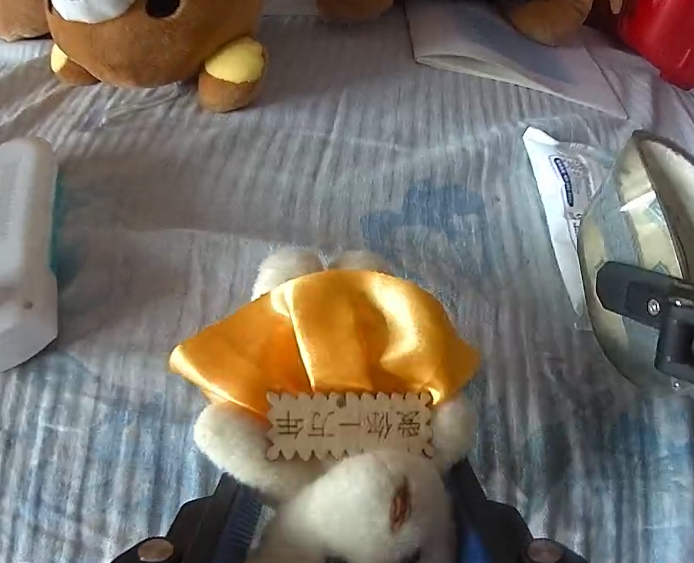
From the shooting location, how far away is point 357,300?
112mm

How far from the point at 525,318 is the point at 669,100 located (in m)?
0.32

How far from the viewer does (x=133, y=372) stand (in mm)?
152

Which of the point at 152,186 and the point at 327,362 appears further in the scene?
the point at 152,186

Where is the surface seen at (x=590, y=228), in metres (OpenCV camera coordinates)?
(0.103, -0.025, 0.182)

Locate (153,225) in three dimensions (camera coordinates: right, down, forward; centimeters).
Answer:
(-8.1, -2.5, 18.6)

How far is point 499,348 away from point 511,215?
0.237 ft

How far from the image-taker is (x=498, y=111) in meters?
0.26

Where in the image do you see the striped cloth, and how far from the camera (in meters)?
(193, 192), 0.198 meters

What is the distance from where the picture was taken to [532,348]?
17.7 cm

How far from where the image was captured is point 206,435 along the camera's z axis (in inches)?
3.81

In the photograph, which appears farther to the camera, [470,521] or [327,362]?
[327,362]

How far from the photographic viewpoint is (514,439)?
0.16 m

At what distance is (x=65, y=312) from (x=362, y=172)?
14.2cm

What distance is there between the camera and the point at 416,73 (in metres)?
0.27

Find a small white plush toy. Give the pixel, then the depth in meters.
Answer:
(346, 475), 0.084 meters

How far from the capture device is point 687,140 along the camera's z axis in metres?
0.30

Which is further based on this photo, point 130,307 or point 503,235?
point 503,235

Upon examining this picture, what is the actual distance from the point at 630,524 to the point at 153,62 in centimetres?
28.7
